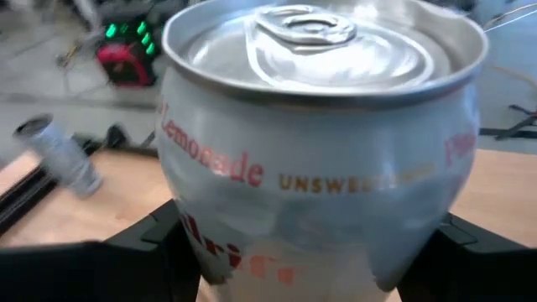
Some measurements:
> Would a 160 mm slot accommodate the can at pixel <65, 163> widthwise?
Yes
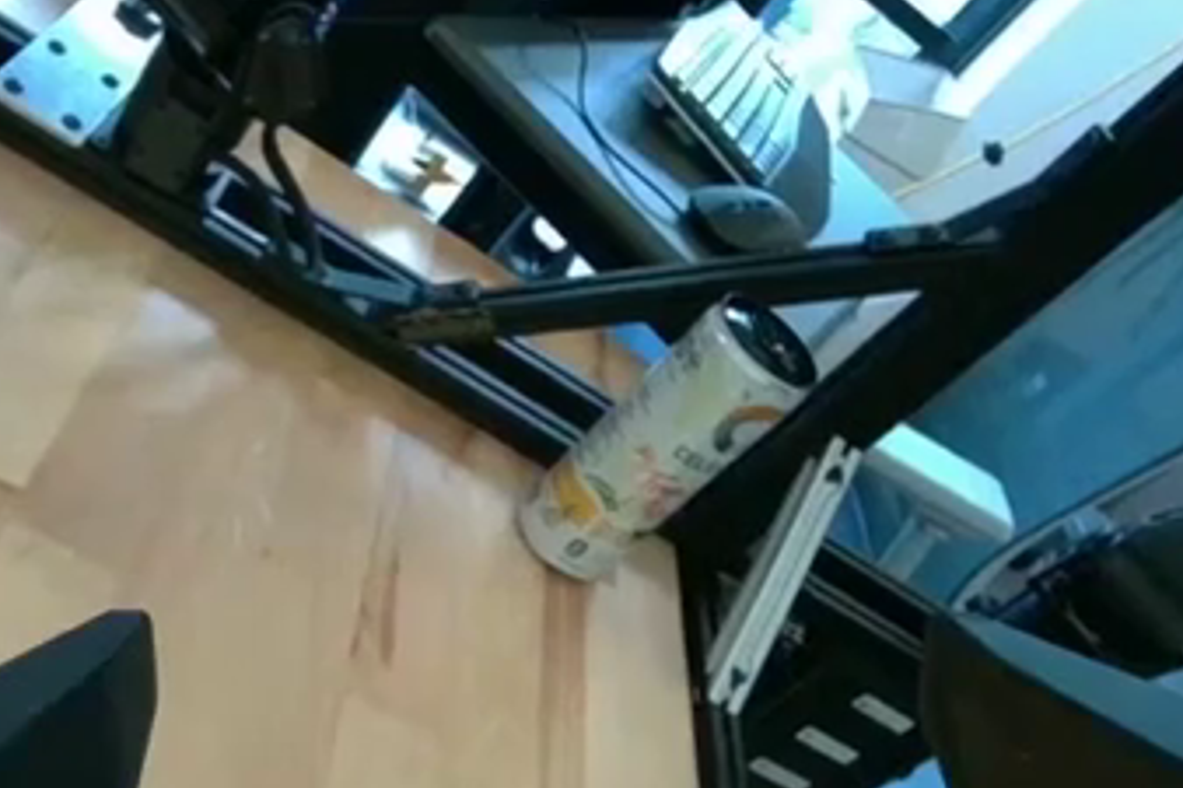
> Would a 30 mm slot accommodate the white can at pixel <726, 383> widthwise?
No
